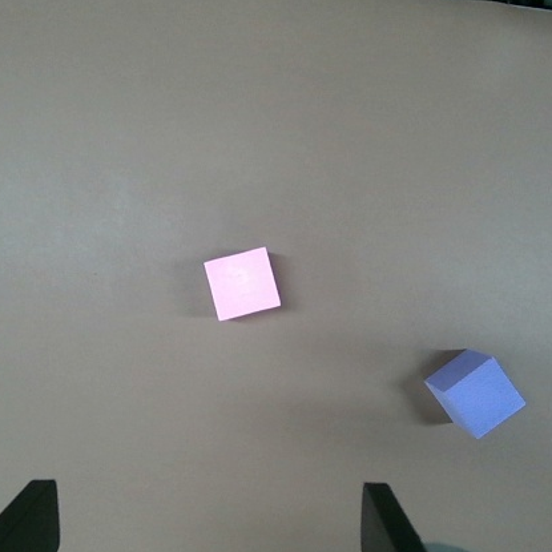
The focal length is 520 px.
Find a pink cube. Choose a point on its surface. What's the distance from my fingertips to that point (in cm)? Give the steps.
Where the fingertips would meet: pixel (209, 511), depth ~ 16.4 cm
Pink cube: pixel (242, 283), depth ~ 50.9 cm
Forward = object depth - fingertip depth = 50.9 - 16.4 = 34.5 cm
Right of the fingertips ~ 1.1 cm
Down from the fingertips ~ -9.5 cm
Total distance = sqrt(forward**2 + right**2 + down**2) = sqrt(34.5**2 + 1.1**2 + (-9.5)**2) = 35.8 cm
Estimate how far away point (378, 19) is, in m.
0.55
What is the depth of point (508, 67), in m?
0.55
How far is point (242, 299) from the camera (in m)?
0.51
